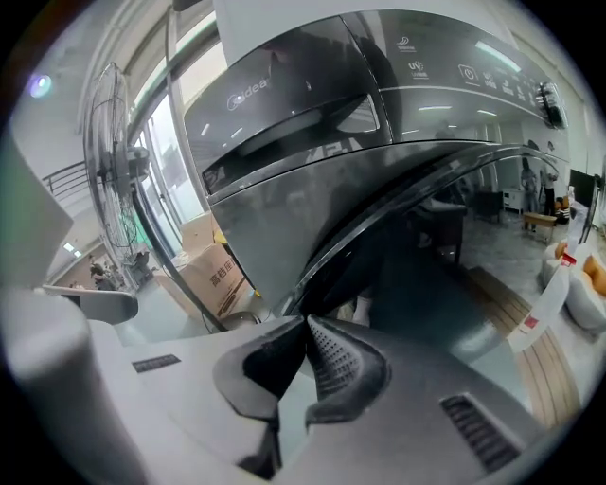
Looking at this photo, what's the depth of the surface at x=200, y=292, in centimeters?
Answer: 85.6
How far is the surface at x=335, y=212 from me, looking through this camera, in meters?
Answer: 0.116
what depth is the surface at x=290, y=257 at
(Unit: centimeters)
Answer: 15.8
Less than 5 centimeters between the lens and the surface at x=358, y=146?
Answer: Nope
